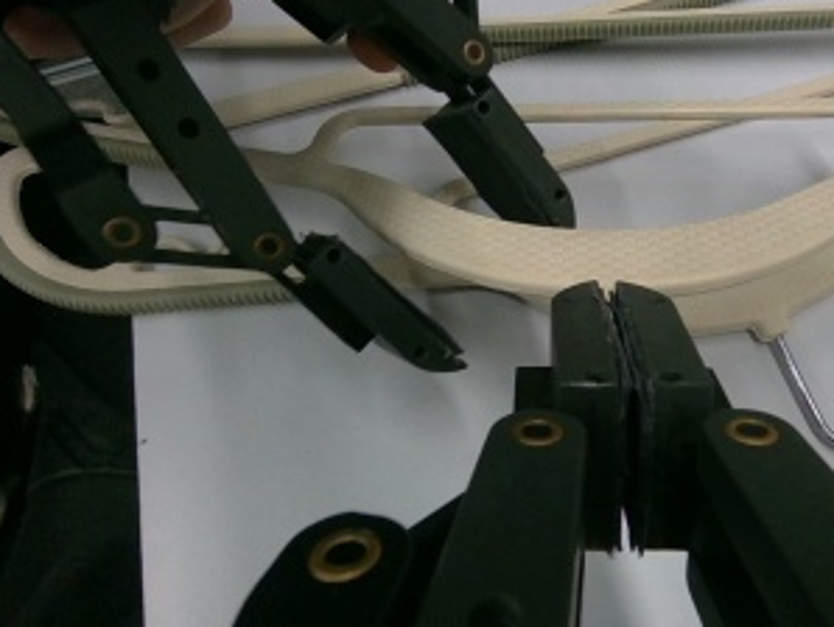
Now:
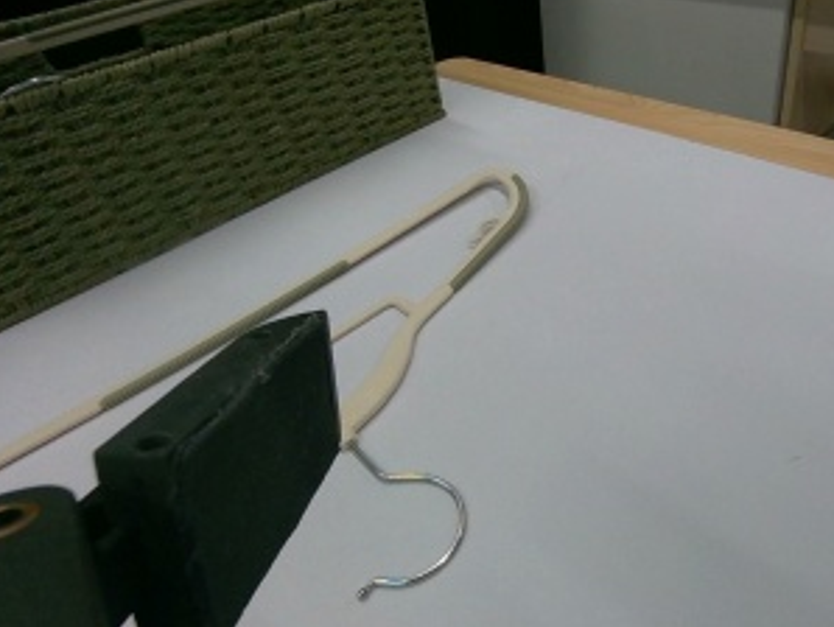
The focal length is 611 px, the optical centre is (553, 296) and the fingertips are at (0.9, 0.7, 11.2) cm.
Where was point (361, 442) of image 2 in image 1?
[791, 333]
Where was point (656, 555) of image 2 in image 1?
out of view
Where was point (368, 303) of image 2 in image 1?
out of view
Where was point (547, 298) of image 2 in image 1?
out of view
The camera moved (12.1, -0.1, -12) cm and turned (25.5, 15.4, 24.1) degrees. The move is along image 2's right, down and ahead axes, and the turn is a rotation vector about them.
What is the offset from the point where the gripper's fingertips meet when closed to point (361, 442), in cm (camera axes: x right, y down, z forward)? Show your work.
In image 1: (791, 333)
Lens distortion: small
Corrected for the turn = (791, 333) rotated by (-25.5, -15.4, -24.1) degrees = (684, 537)
Shift in x = 684 − 361 = 323 px
Pixels from centre = 684 − 553 = 131 px
Depth = (focal length × move right − pixels from centre × move ahead) ÷ shift = (611 × 12.1 − 131 × (-12)) ÷ 323 = (7393.1 − (-1572)) ÷ 323 = 8965.1 ÷ 323 = 27.8 cm
Right of the camera = (x − centre x) × depth ÷ focal length = (361 − 553) × 27.8 ÷ 611 = -8.7 cm
Down from the camera = (y − centre y) × depth ÷ focal length = (442 − 296) × 27.8 ÷ 611 = 6.6 cm
Offset = (right, down, depth) − fingertips = (-8.7, 6.6, 27.8) − (0.9, 0.7, 11.2) = (-9.6, 5.9, 16.6) cm
Is that point where the fingertips would close? no
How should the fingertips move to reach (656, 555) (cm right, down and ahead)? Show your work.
In image 1: out of view, so can't triangulate
Estimated depth ≈ 22.1 cm
Right of the camera ≈ 3.8 cm
Down from the camera ≈ 9.5 cm
Offset = (right, down, depth) − fingertips = (3.8, 9.5, 22.1) − (0.9, 0.7, 11.2) = (2.9, 8.8, 10.9) cm
Is that point where the fingertips would close? no
